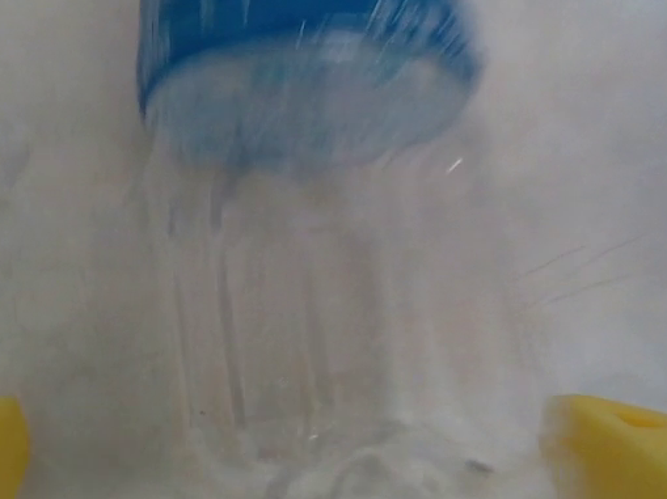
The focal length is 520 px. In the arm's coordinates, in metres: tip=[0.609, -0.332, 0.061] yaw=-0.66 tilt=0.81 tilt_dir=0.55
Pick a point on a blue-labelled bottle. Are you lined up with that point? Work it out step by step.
Blue-labelled bottle: at (337, 313)
Going straight down, the gripper lands at: (245, 416)
Error right in the picture: about 0.023 m
Error up in the picture: about 0.023 m
Picture right, in the arm's axes = (cos(yaw), sin(yaw)) = (cos(-0.66), sin(-0.66)) = (0.790, -0.613)
Picture up, in the arm's axes = (-sin(yaw), cos(yaw)) = (0.613, 0.790)
Move = error right * picture right + error up * picture up = 0.023 * (0.790, -0.613) + 0.023 * (0.613, 0.790) = (0.032, 0.004) m
New position = tip + move = (0.609, -0.332) + (0.032, 0.004) = (0.641, -0.328) m
Length of the move = sqrt(0.032^2 + 0.004^2) = 0.032 m
Lined up (within 0.02 m)? 0.032 >= 0.02, so no
